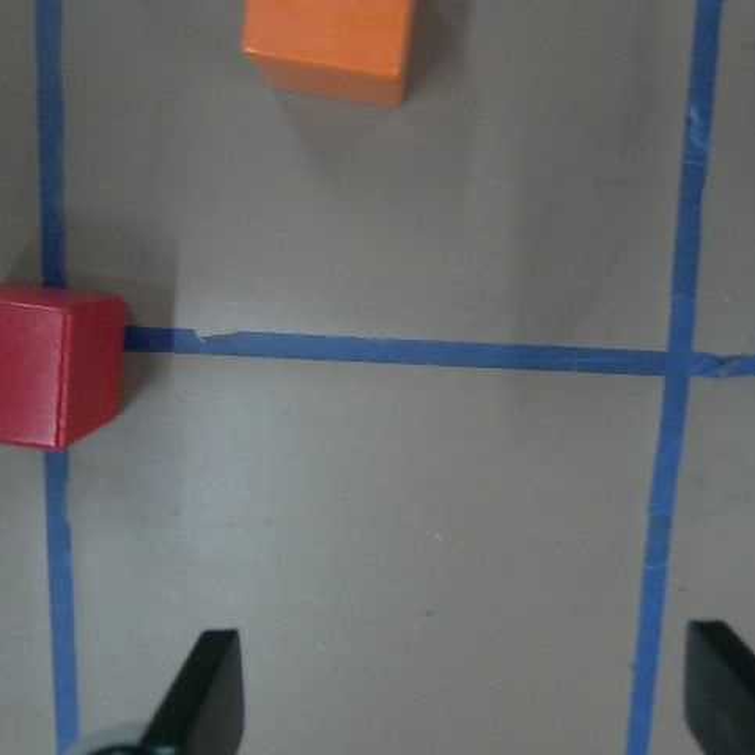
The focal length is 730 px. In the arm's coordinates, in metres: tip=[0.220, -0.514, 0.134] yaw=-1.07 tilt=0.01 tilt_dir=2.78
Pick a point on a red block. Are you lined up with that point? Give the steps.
Red block: pixel (21, 360)
Spot straight below the gripper: (438, 487)
Offset right in the image ~ -0.138 m
Offset up in the image ~ 0.058 m
Image right, in the arm's axes = (cos(yaw), sin(yaw)) = (cos(-1.07), sin(-1.07)) = (0.480, -0.877)
Image up, in the arm's axes = (-sin(yaw), cos(yaw)) = (0.877, 0.480)
Move = offset right * image right + offset up * image up = -0.138 * (0.480, -0.877) + 0.058 * (0.877, 0.480) = (-0.015, 0.149) m
Target = tip + move = (0.220, -0.514) + (-0.015, 0.149) = (0.205, -0.365) m
Distance to move = sqrt((-0.015)**2 + 0.149**2) = 0.150 m
Lined up (within 0.02 m)? 0.150 >= 0.02, so no
